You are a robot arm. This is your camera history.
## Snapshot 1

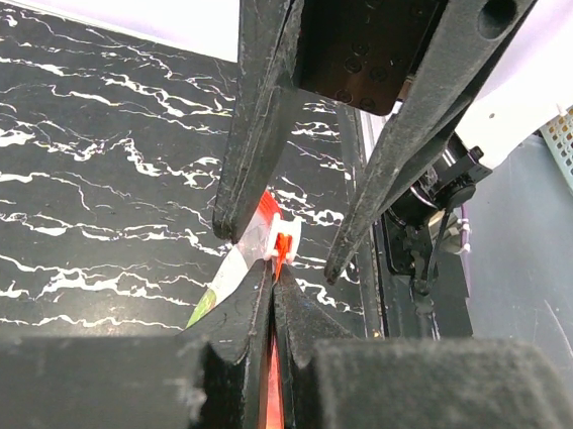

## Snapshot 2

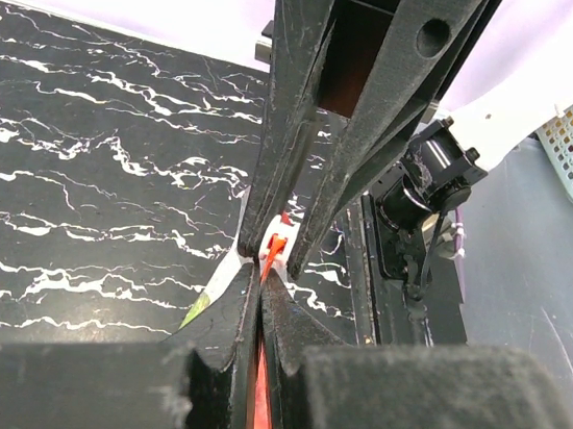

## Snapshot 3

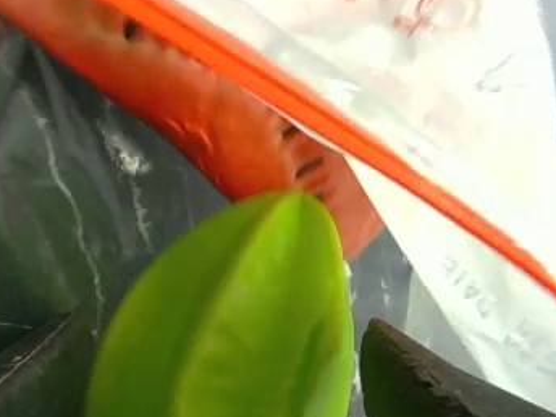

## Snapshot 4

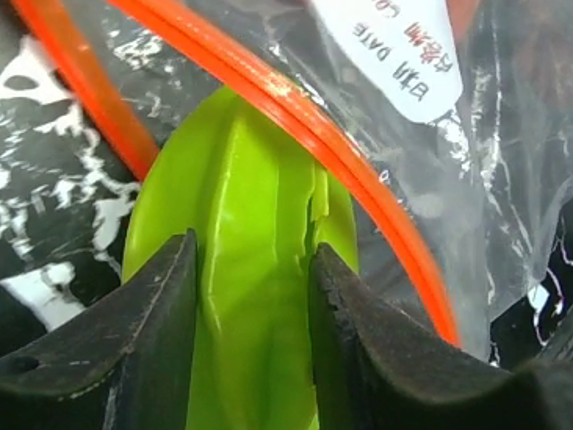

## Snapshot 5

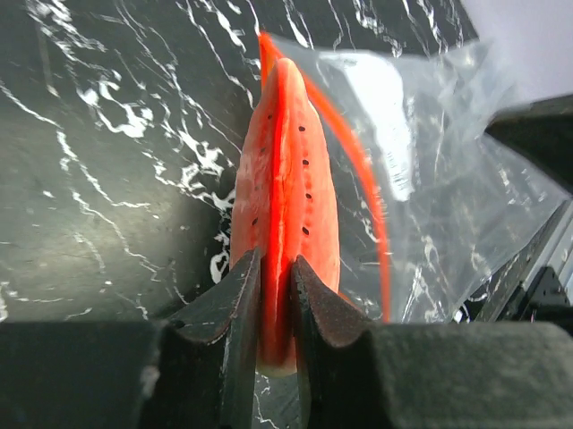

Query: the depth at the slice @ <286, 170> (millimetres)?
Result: approx. 162 mm
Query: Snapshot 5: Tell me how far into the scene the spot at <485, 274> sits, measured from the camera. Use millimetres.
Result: approx. 394 mm
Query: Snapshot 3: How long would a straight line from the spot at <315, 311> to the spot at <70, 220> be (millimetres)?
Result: approx. 64 mm
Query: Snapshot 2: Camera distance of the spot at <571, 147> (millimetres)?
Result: approx. 756 mm
